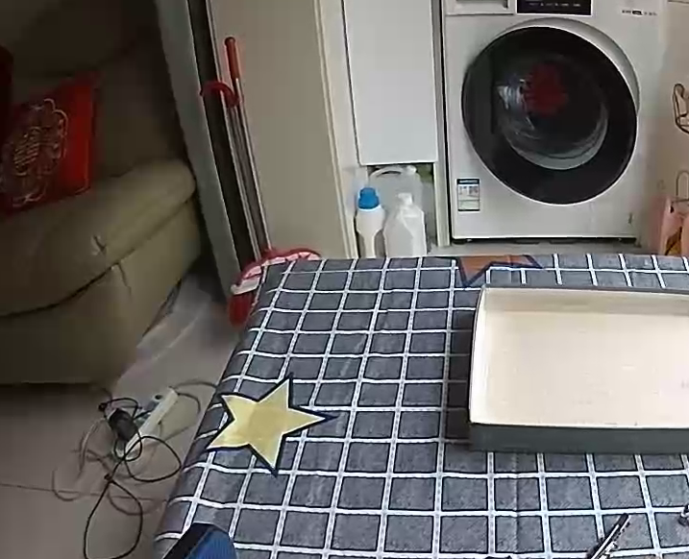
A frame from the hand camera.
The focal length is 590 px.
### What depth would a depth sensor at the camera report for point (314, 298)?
Roughly 0.73 metres from the viewpoint.

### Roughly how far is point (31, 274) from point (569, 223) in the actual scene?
About 1.49 metres, straight-line.

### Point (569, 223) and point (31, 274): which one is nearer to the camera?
Point (31, 274), I think.

